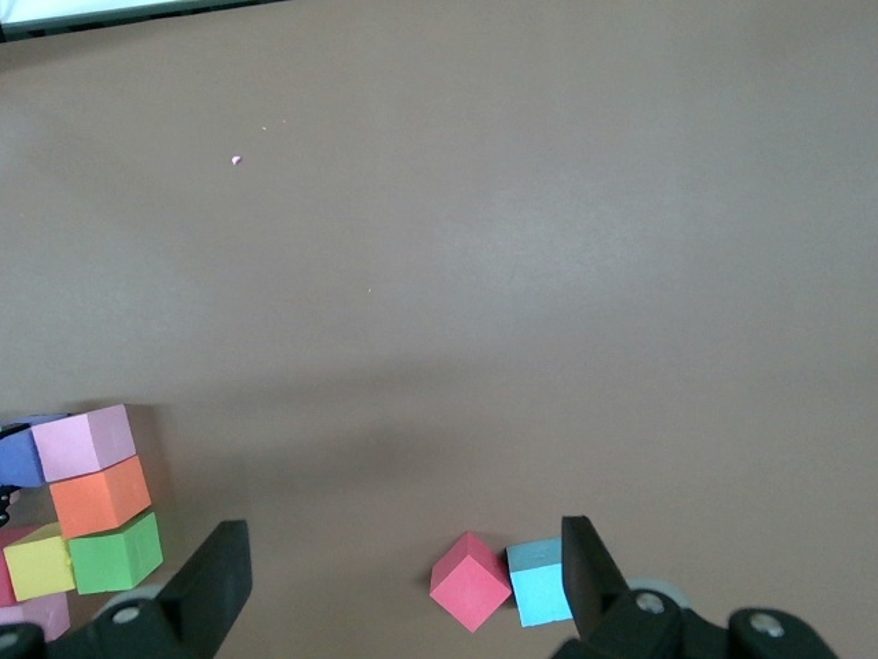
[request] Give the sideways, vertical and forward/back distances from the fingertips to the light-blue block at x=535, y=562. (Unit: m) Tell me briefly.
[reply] Approximately 0.110 m right, 0.220 m down and 0.356 m forward.
